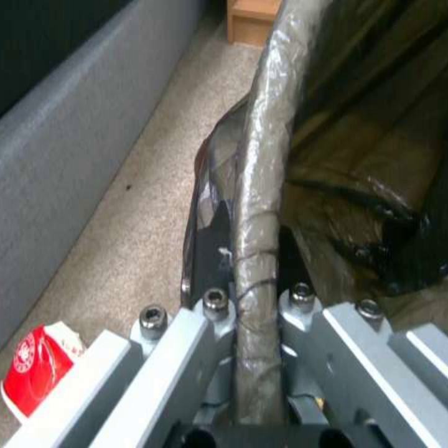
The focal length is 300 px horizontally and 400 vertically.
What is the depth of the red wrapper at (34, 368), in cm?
37.3
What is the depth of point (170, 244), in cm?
49.7
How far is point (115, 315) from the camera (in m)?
0.442
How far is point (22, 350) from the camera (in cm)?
38.6
